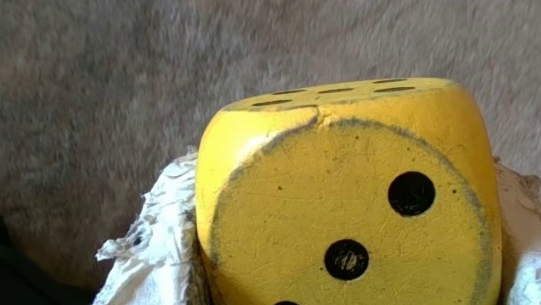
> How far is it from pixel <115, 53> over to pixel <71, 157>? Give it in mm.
119 mm
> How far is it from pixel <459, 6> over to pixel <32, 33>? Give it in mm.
430 mm
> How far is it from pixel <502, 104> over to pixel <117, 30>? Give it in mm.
400 mm
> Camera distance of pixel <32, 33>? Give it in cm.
58.1 cm
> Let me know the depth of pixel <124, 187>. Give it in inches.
23.4 in
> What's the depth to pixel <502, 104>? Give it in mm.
563 mm
